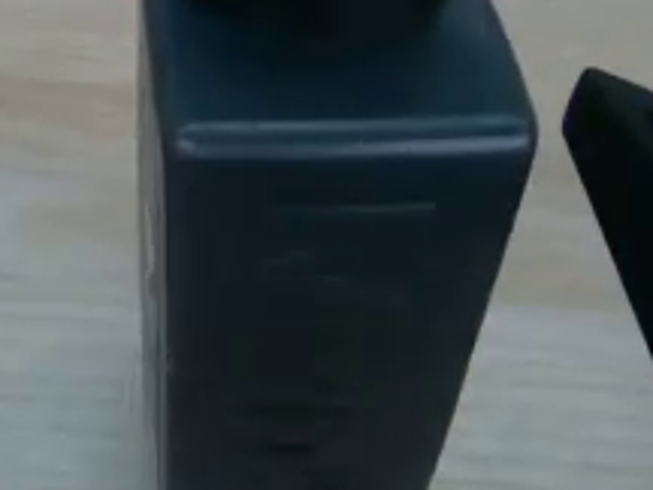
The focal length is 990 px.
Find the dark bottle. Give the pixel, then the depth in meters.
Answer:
(331, 300), 0.097 meters

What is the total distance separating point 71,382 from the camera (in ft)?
0.595

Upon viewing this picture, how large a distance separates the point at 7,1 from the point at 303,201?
0.207m

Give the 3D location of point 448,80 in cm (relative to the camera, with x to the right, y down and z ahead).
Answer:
(1.0, -1.4, 8.8)

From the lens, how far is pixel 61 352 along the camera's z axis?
186 mm

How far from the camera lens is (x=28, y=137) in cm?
22.6

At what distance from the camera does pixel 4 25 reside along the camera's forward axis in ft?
0.839

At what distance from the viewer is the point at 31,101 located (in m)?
0.235

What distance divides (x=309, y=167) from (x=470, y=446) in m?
0.100

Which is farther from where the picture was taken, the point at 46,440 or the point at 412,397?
the point at 46,440

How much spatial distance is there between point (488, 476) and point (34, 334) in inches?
3.33

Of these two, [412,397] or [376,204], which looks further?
[412,397]

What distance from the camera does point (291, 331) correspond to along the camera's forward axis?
9.9 centimetres

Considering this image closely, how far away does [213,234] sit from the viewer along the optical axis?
8.8 centimetres

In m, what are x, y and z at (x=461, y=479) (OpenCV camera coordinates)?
(0.020, 0.036, 0.168)

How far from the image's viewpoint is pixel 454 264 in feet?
0.312

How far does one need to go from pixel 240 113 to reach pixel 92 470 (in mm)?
106

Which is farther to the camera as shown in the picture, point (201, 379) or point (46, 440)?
point (46, 440)
